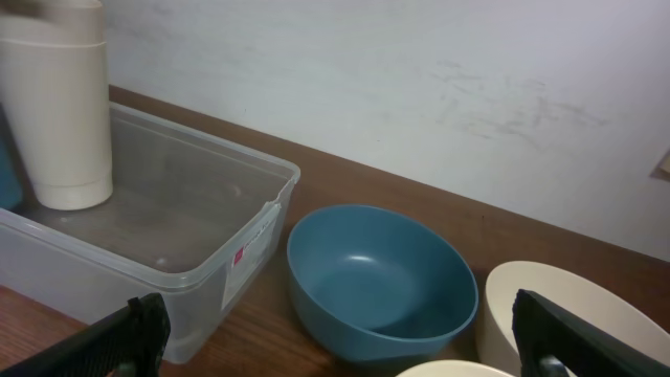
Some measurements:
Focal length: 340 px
Q: lateral offset of the blue bowl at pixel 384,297 from the end effector's fingertips. Tell me briefly.
Best guess: 52 millimeters to the right.

Q: lateral offset of the container at pixel 178,240 from the end effector's fingertips. Tell me briefly.
Best guess: 163 millimeters to the left.

How far forward along the tool axis does the blue bowl sit relative to the gripper's fingertips? Tell me briefly.
Still 196 millimeters.

